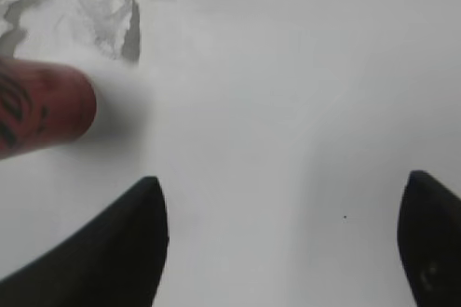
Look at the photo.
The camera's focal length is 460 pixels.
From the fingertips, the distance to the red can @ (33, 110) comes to 6.4 in.
